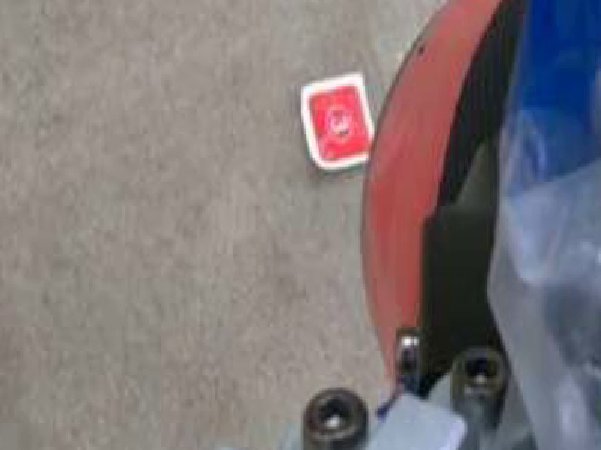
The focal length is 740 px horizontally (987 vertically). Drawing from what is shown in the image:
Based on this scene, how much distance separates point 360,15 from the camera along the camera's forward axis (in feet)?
1.77

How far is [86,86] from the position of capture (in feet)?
1.62

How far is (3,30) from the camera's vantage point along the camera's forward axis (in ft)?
1.61

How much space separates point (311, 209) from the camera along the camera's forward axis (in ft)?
1.66

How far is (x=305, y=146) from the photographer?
51.2 cm

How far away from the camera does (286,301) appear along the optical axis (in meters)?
0.49

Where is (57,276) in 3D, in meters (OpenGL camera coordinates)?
(-0.139, -0.022, -0.473)

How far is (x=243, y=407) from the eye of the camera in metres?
0.48

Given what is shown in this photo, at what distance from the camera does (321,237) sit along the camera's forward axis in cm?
50.4

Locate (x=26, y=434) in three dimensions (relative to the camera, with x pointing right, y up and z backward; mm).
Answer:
(-150, -88, -457)

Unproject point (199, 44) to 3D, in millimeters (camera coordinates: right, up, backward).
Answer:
(-64, 91, -511)

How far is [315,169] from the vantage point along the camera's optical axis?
1.677 feet

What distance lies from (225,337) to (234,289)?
0.077ft
